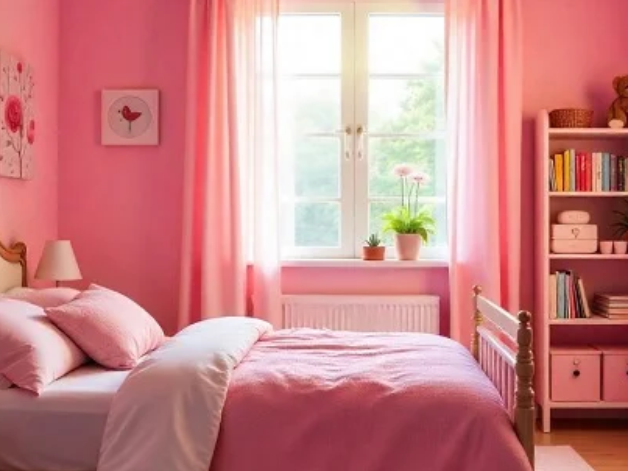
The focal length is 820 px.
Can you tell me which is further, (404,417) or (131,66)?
(131,66)

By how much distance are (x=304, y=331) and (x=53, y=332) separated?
112 cm

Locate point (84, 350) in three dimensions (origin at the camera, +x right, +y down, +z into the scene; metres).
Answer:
(-0.89, 0.44, 3.24)

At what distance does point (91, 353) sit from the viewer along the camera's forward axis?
10.6 ft

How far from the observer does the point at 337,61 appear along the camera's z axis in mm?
5013

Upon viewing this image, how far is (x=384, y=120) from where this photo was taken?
5001 millimetres

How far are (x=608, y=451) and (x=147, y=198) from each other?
294 cm

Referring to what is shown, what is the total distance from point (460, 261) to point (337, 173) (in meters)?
0.94

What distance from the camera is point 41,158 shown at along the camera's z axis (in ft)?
15.3

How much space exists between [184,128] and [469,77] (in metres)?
1.69

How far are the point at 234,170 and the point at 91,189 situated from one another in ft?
2.99

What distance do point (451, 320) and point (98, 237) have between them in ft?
7.01

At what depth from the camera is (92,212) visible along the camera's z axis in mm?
4973

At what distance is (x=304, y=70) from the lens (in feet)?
16.5

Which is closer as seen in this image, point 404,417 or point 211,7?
point 404,417

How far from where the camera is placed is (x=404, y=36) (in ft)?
16.4

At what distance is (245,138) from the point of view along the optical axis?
187 inches

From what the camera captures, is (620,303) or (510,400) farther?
(620,303)

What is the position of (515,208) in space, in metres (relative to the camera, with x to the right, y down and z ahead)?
(1.14, -0.16, 4.63)

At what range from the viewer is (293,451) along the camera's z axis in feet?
8.47

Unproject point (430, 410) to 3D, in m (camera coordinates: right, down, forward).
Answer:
(0.37, 0.55, 2.58)
